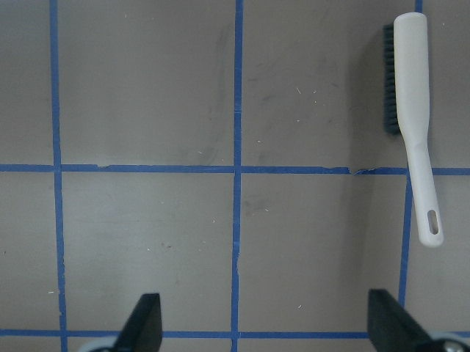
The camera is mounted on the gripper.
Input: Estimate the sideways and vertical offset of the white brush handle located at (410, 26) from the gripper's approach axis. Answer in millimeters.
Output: Right by 189 mm; up by 210 mm.
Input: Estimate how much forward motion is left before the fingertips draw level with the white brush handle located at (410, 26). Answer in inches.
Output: 10.4 in.
